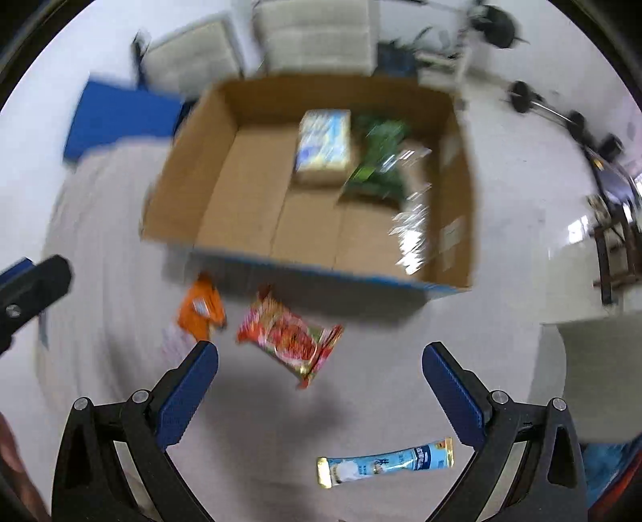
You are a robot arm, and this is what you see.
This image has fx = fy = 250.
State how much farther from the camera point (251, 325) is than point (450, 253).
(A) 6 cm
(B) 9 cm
A
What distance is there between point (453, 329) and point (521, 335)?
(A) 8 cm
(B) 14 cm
B
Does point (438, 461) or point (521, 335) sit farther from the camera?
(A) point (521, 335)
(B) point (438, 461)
A
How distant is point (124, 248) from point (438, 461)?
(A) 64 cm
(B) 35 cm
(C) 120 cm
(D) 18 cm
A
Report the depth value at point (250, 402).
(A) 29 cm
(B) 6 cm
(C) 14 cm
A
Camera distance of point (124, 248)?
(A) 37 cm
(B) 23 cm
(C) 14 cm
A
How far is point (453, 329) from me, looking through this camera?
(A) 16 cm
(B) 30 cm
B
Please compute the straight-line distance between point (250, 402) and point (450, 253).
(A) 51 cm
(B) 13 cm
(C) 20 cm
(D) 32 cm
D
